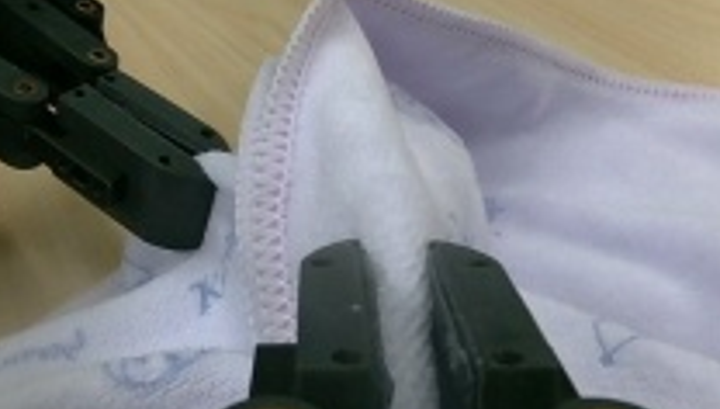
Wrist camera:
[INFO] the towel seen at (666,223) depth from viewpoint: 0.182m
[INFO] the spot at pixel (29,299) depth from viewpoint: 0.251m
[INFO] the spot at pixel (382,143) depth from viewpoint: 0.134m
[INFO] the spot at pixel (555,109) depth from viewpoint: 0.211m
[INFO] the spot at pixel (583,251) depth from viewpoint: 0.188m
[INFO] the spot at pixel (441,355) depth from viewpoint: 0.090m
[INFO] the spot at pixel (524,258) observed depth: 0.192m
